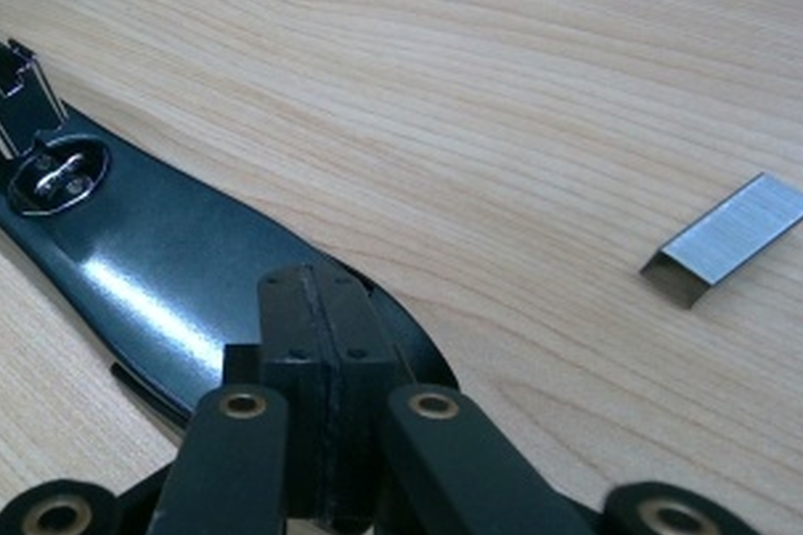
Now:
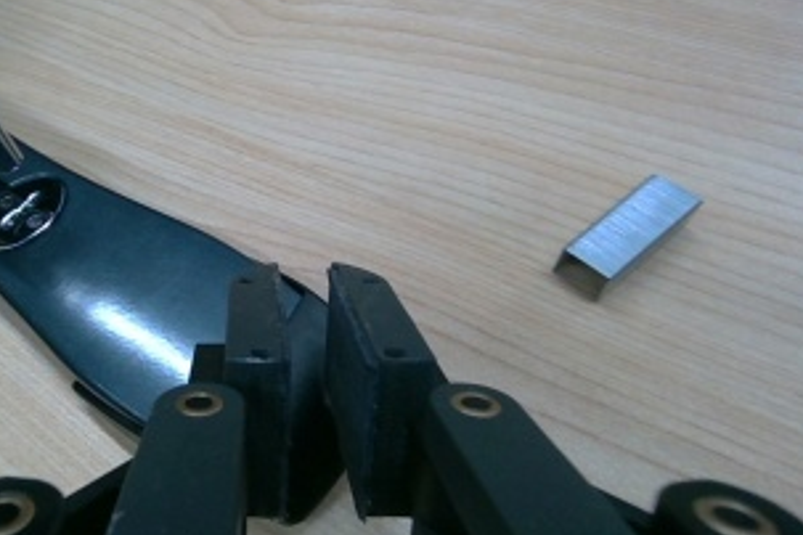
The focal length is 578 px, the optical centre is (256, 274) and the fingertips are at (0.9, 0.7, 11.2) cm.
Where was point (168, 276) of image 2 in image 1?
[222, 258]
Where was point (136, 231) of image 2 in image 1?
[186, 207]
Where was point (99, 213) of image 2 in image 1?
[145, 183]
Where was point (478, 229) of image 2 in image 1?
[556, 221]
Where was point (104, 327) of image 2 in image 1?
[150, 308]
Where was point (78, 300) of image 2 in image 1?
[121, 276]
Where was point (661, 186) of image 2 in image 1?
[770, 187]
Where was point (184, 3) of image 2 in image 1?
out of view
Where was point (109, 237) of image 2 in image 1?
[157, 210]
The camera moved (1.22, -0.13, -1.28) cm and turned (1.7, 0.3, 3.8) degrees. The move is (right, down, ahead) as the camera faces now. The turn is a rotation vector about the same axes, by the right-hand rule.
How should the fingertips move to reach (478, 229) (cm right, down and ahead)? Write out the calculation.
In image 1: (556, 221)
Lens distortion: small
Without the rotation = (556, 221) rotated by (-1.7, -0.3, -3.8) degrees = (548, 219)
Parallax in x = 548 - 478 = 70 px
Pixels from centre = 548 - 256 = 292 px
Depth = (focal length * move right - pixels from centre * move ahead) / parallax = (578 * 1.22 - 292 * (-1.28)) / 70 = (705.16 - (-373.76)) / 70 = 1078.92 / 70 = 15.4 cm
Right of the camera = (x - centre x) * depth / focal length = (478 - 256) * 15.4 / 578 = 5.9 cm
Down from the camera = (y - centre y) * depth / focal length = (229 - 274) * 15.4 / 578 = -1.2 cm
From the fingertips = (right, down, depth) - fingertips = (5.9, -1.2, 15.4) - (0.9, 0.7, 11.2) = (5.0, -1.9, 4.2) cm
If I closed now, would that point be between the fingertips? no
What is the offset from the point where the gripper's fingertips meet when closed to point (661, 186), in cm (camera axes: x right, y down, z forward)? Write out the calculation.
In image 1: (770, 187)
Lens distortion: small
Without the rotation = (770, 187) rotated by (-1.7, -0.3, -3.8) degrees = (756, 171)
Parallax in x = 756 - 661 = 95 px
Pixels from centre = 756 - 256 = 500 px
Depth = (focal length * move right - pixels from centre * move ahead) / parallax = (578 * 1.22 - 500 * (-1.28)) / 95 = (705.16 - (-640)) / 95 = 1345.16 / 95 = 14.2 cm
Right of the camera = (x - centre x) * depth / focal length = (661 - 256) * 14.2 / 578 = 9.9 cm
Down from the camera = (y - centre y) * depth / focal length = (186 - 274) * 14.2 / 578 = -2.2 cm
From the fingertips = (right, down, depth) - fingertips = (9.9, -2.2, 14.2) - (0.9, 0.7, 11.2) = (9.0, -2.9, 3.0) cm
If I closed now, would that point be between the fingertips? no
